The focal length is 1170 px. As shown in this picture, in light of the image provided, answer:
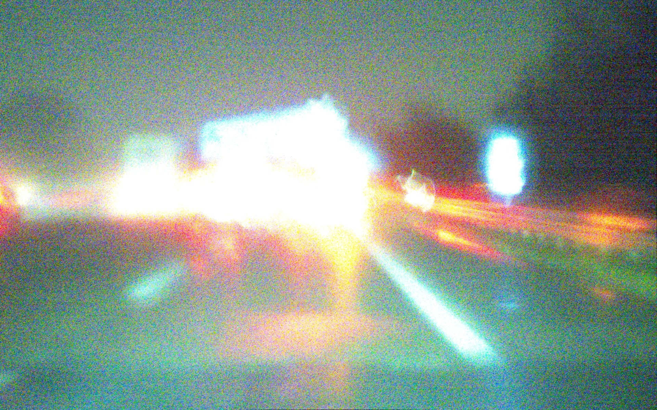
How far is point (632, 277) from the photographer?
17.6 metres

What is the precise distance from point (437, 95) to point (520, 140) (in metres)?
3.16

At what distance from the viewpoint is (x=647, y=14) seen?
29.6 meters

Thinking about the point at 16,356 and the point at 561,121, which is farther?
the point at 561,121

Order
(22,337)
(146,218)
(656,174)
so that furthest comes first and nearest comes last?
(146,218) > (656,174) > (22,337)

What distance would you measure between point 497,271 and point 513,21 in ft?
27.0

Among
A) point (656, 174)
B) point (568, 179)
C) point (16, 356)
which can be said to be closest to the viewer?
point (16, 356)

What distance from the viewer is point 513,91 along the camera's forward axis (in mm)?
38942

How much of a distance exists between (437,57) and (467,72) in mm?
1125

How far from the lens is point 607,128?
126 feet

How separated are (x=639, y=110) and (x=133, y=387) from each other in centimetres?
2290

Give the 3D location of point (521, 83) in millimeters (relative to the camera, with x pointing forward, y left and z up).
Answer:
(38857, -6472, 3870)

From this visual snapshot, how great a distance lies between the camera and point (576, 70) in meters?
38.5

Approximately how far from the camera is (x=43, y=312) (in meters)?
13.9

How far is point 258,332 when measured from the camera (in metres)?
12.0

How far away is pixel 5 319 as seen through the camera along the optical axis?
518 inches

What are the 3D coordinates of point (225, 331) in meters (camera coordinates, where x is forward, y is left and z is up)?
(12.25, 1.05, -1.36)

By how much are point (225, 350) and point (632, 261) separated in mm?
11729

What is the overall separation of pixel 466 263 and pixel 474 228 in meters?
1.18

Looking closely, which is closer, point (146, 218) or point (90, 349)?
point (90, 349)

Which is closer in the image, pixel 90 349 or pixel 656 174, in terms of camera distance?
pixel 90 349

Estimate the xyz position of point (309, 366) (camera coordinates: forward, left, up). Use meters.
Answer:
(9.96, 0.14, -1.40)

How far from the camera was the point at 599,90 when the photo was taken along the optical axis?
38.4 metres
